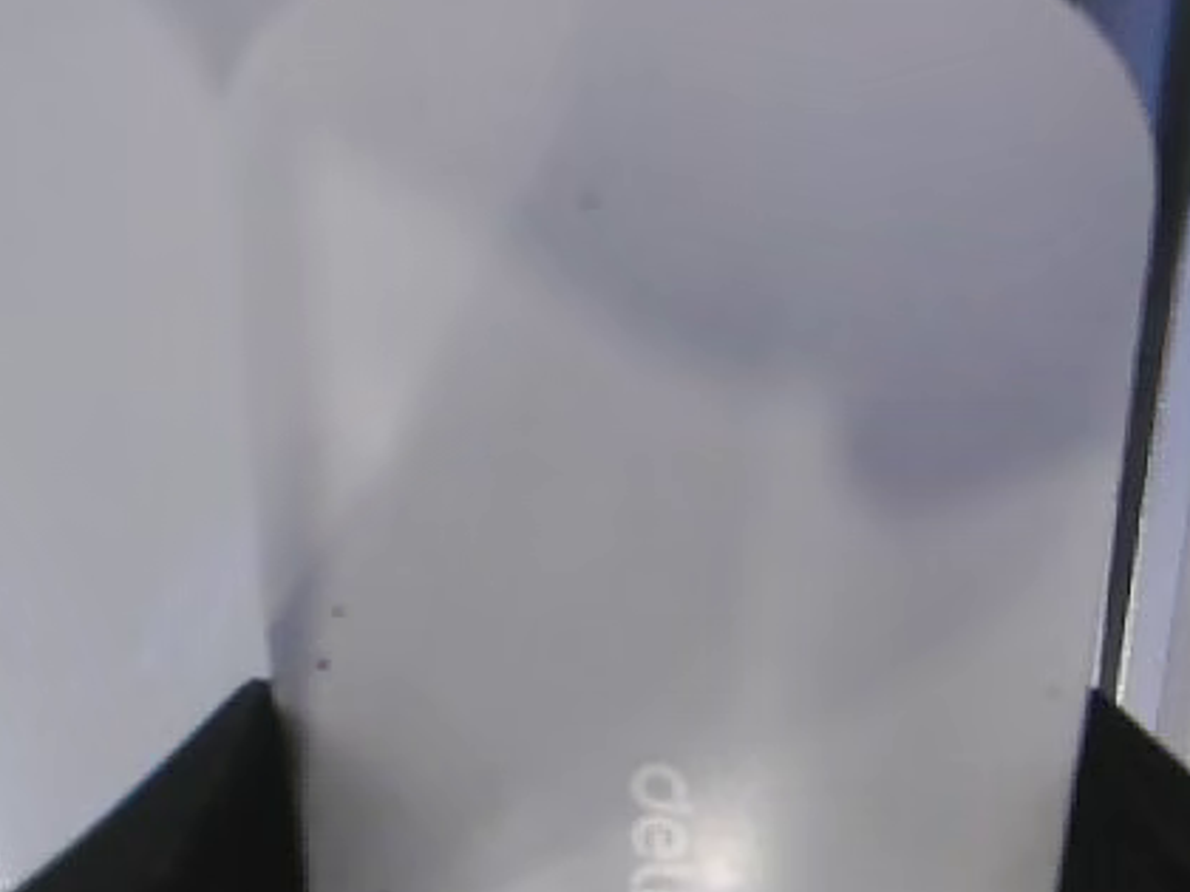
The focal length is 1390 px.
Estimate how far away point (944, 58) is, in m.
0.087
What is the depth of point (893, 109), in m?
0.088
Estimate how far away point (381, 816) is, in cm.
10.9
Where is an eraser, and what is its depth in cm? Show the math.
Pixel: (689, 556)
Endpoints: (270, 576), (1106, 576)
Size in the image = 1106 - 270 = 836 px
True size ~ 6.0 cm
Depth = focal length * true size / size in the image = 1390 * 6.0 / 836 = 10.0 cm
